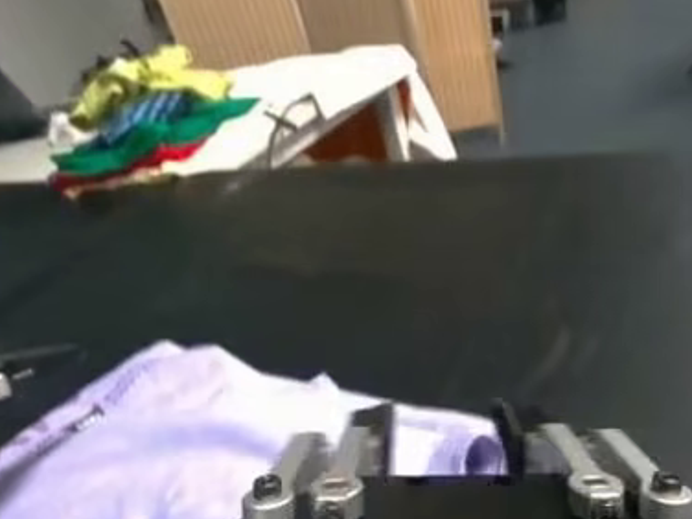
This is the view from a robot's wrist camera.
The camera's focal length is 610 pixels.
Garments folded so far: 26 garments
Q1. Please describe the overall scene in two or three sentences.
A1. A gripper with metal linkages is positioned over a dark work surface, beside a crumpled piece of pale lavender fabric. Beyond the surface, a pile of colourful fabrics rests near a white covering. Tan upright panels and a grey floor are visible in the background.

Q2. From this vantage point, how far off is the surface at (8, 300) in inches?
A2. 25.5 inches

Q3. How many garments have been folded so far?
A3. 26 garments

Q4. In this picture, how far from the camera is the surface at (396, 10) in inches?
A4. 83.3 inches

Q5. From the camera, how far is the shirt @ (137, 477) in inches?
A5. 11.5 inches

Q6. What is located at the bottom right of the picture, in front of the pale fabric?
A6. A robotic gripper

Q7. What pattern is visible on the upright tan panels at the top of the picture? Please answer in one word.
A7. Stripes

Q8. Find the depth of the surface at (378, 247). (in inches)
A8. 19.6 inches

